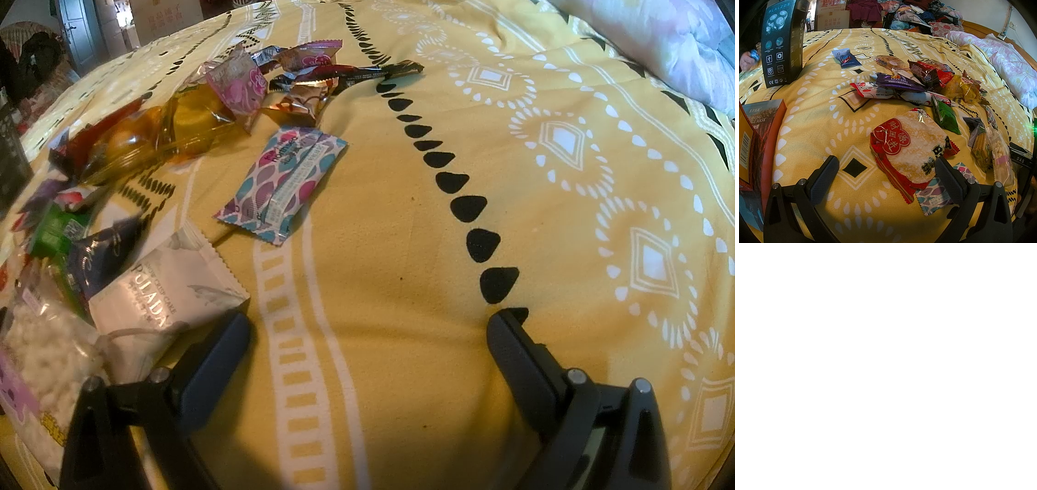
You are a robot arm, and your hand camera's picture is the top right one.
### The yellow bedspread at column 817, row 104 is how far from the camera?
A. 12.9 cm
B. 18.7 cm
A

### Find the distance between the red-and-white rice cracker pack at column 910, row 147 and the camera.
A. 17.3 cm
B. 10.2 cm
B

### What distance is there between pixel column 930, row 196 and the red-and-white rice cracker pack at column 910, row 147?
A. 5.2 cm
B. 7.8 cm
A

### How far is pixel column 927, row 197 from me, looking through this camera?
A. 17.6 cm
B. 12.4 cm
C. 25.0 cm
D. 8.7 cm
D

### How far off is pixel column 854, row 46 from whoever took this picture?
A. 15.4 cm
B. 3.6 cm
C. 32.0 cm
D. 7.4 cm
C

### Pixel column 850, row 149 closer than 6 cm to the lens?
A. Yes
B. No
B

